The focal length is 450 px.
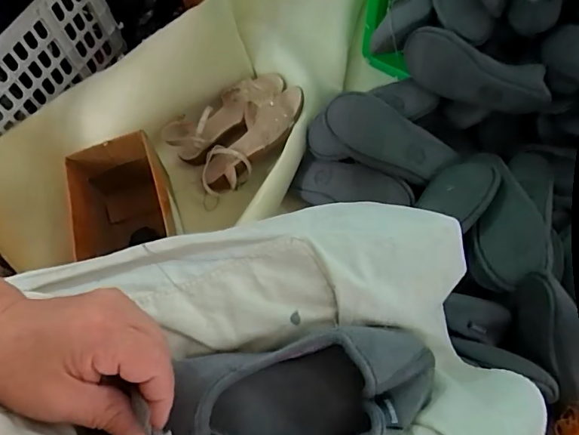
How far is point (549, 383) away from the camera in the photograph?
1.927 feet

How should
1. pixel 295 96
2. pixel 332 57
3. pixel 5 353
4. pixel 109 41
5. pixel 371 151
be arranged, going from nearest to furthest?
pixel 5 353
pixel 371 151
pixel 295 96
pixel 109 41
pixel 332 57

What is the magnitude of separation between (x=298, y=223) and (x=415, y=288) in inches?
4.01

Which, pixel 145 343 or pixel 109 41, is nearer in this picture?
pixel 145 343

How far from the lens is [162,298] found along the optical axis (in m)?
0.340

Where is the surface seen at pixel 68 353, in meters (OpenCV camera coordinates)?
(-0.114, 0.070, 0.236)

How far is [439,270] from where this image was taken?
369 mm

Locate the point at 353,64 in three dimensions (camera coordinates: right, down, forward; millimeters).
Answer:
(139, -333, 990)

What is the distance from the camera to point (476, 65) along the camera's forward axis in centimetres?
69.6

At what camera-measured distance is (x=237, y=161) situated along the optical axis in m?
0.817

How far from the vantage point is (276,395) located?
0.323 meters

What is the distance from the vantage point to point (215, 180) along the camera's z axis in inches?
33.05

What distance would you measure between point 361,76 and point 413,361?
0.794 metres

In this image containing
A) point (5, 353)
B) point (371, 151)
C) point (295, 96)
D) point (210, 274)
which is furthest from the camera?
point (295, 96)

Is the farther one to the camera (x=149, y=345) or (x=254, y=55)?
(x=254, y=55)

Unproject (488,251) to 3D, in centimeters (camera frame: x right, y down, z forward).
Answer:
(28.5, 4.9, 65.0)

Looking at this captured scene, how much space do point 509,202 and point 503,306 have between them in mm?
153

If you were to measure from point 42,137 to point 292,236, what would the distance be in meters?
0.650

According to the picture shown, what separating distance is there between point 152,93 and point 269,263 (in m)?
0.618

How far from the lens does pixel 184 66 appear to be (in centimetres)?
83.2

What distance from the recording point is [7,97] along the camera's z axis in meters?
0.757

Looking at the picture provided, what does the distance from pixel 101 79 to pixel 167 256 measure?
1.885 feet

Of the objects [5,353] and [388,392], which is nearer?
[5,353]
